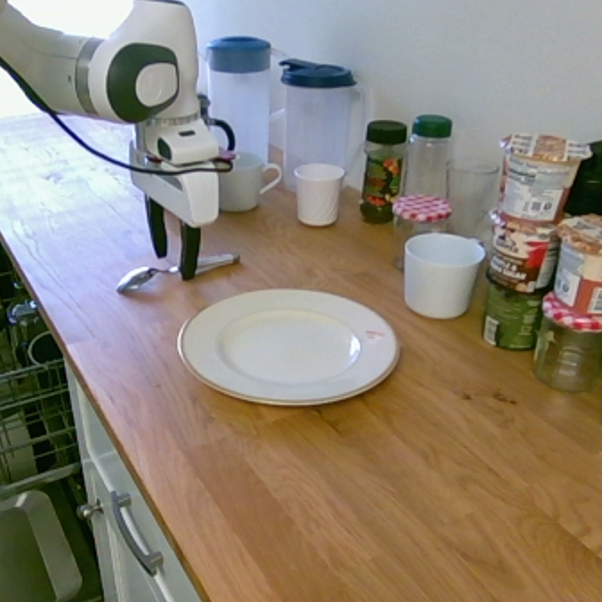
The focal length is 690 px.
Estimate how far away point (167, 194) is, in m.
0.913
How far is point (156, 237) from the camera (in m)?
1.011
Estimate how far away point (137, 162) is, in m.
0.977
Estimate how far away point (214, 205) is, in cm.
87.2
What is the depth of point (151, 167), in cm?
94.3
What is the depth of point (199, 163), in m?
0.857
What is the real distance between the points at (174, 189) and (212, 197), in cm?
5.7
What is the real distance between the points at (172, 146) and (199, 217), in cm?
9.1
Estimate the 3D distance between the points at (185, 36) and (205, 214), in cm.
20.6
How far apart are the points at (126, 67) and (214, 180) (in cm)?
17.2
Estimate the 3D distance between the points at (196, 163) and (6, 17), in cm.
25.7
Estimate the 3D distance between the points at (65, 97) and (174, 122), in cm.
13.4
